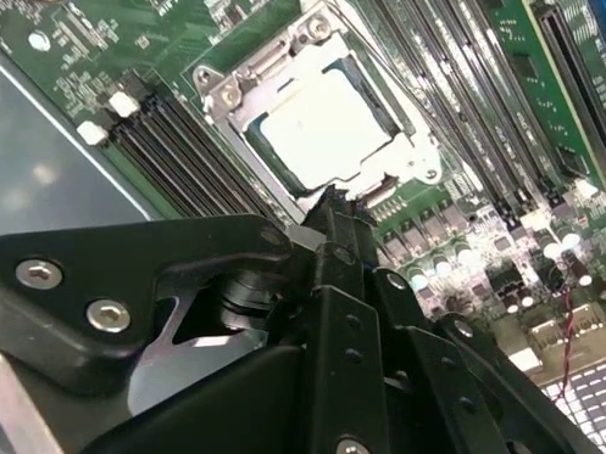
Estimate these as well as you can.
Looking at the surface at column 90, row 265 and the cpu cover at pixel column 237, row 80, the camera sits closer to the surface at column 90, row 265.
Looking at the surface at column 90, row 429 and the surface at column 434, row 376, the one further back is the surface at column 434, row 376.
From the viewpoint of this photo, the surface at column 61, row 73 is 21.1 centimeters away.
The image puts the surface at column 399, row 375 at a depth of 9.5 centimeters.
